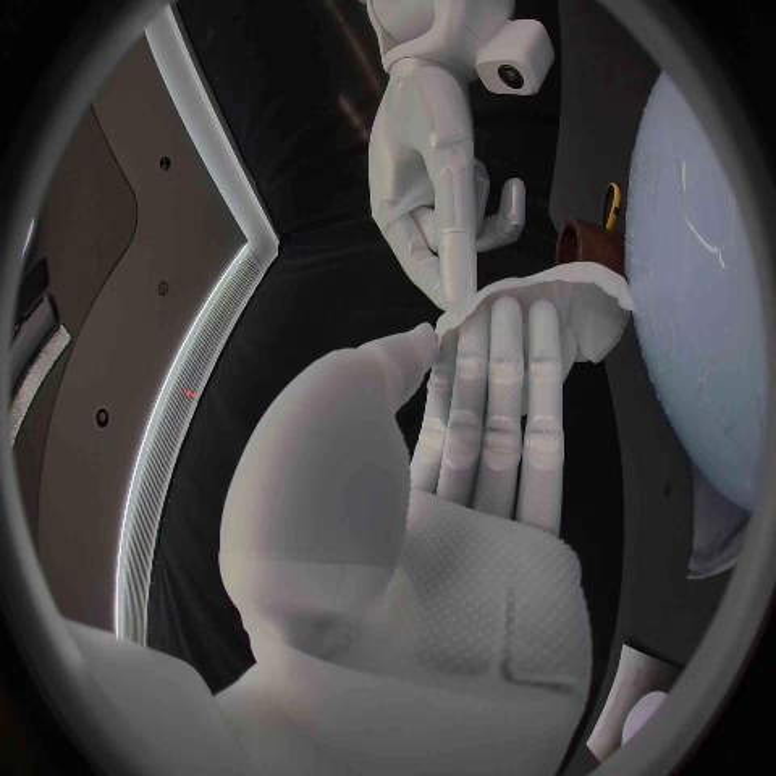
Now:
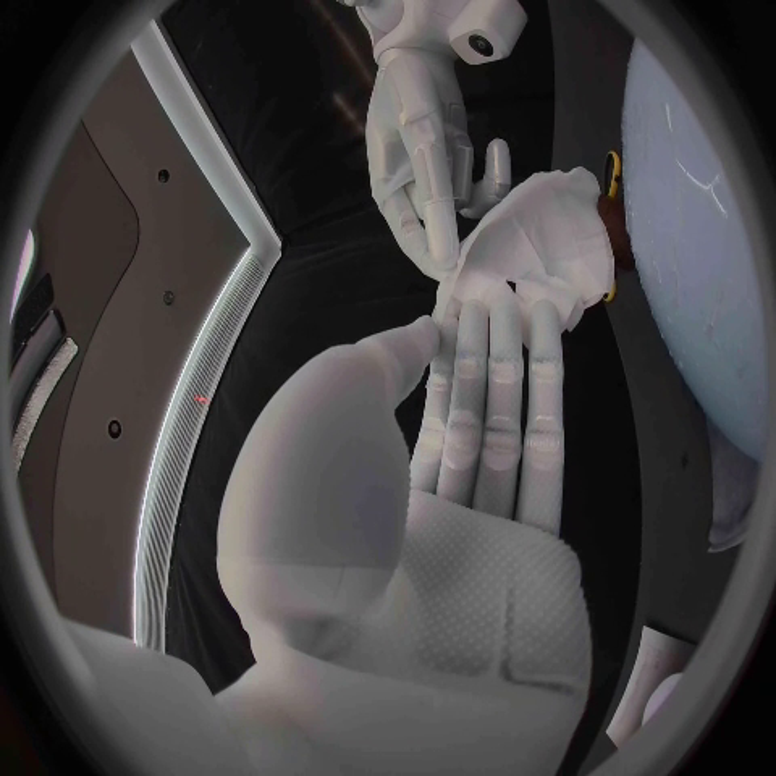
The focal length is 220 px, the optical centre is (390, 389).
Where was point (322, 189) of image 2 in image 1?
[323, 192]
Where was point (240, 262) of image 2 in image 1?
[236, 258]
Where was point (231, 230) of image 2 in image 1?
[230, 225]
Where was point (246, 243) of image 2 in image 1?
[244, 239]
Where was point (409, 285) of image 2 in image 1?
[404, 296]
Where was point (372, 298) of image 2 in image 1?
[367, 306]
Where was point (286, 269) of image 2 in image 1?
[283, 268]
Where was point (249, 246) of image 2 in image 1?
[247, 243]
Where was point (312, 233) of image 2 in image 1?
[310, 235]
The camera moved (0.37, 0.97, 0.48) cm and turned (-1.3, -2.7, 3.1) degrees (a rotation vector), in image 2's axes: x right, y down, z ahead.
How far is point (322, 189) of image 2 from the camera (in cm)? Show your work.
In image 1: (323, 192)
Lens distortion: too large to triangulate
Depth by eye ~ 97.4 cm
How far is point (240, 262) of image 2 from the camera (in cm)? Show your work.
In image 1: (236, 258)
Lens distortion: too large to triangulate
Depth by eye ~ 105.9 cm
